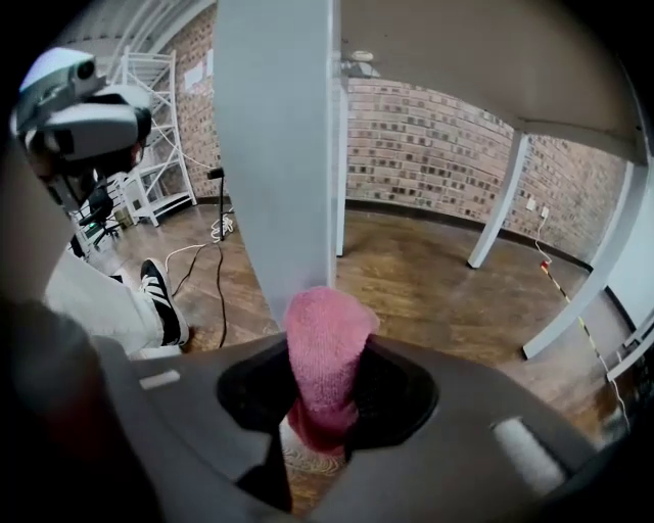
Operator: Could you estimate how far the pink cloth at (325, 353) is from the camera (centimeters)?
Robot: 6.8
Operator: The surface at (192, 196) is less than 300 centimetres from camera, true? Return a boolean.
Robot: true
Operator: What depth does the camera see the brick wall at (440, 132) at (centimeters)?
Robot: 72.0
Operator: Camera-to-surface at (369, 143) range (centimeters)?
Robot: 89.9
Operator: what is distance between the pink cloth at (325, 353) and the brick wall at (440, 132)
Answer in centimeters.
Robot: 131.1
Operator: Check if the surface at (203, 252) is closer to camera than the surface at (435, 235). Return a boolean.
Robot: true
